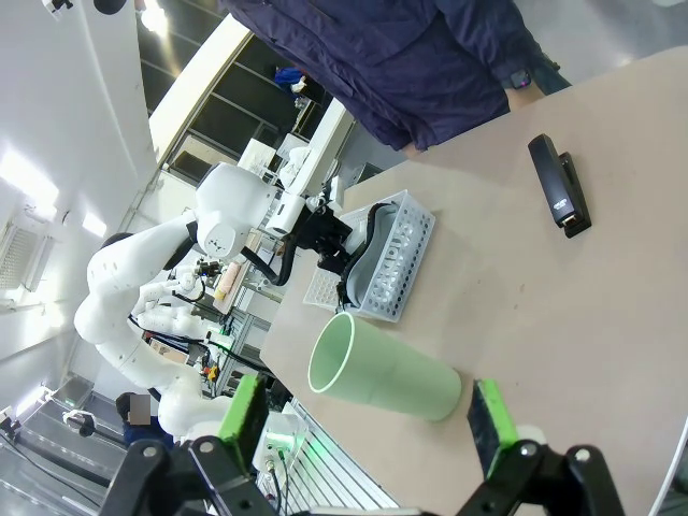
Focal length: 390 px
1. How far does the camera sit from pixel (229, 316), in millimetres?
Estimated at 2626 mm.
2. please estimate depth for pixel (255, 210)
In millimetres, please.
Close to 656 mm.
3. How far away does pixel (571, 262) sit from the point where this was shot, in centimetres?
It's roughly 35.5 cm from the lens.
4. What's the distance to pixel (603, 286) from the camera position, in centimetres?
Around 30.7 cm.
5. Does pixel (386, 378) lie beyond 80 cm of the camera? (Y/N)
N
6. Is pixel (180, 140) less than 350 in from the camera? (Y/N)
Y
